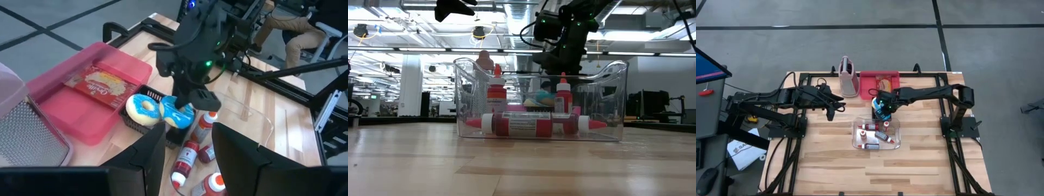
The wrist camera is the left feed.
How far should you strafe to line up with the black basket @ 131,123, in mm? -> My estimate is 112 millimeters to the left.
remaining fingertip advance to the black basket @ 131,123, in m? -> 0.265 meters along the approach axis.
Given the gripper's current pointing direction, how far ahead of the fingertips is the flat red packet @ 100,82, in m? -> About 0.369 meters.
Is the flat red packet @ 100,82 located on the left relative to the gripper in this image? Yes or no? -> yes
